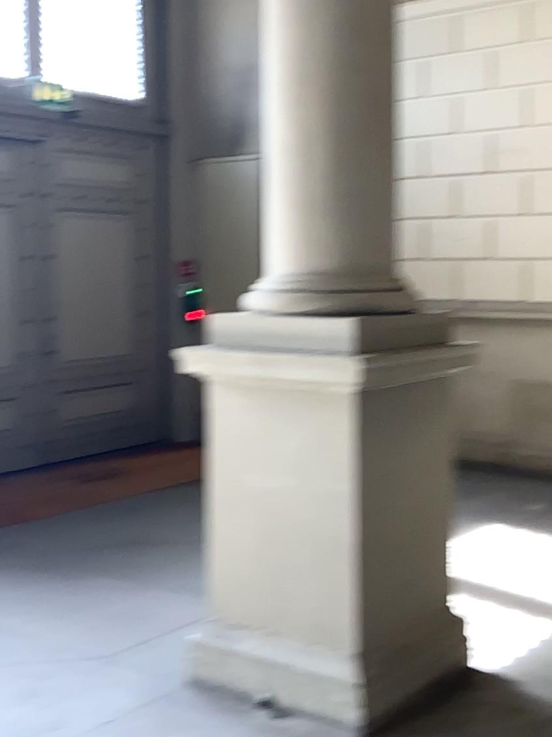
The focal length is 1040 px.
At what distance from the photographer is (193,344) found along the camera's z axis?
4122 mm

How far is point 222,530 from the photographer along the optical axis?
4.16m

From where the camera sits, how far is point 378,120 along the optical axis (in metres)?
3.87

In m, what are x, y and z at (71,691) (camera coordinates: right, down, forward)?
(-0.77, 1.22, 4.14)

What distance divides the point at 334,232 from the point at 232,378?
69cm

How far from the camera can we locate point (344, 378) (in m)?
3.73

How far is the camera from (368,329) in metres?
3.78

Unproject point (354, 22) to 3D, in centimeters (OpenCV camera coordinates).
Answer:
(29, -130, 381)

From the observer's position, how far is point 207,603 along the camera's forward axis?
14.0 feet

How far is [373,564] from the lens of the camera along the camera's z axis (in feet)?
12.8

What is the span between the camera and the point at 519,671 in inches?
165

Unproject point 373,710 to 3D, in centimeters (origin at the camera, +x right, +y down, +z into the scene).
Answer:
(35, 120, 377)

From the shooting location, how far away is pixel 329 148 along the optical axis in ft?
12.7
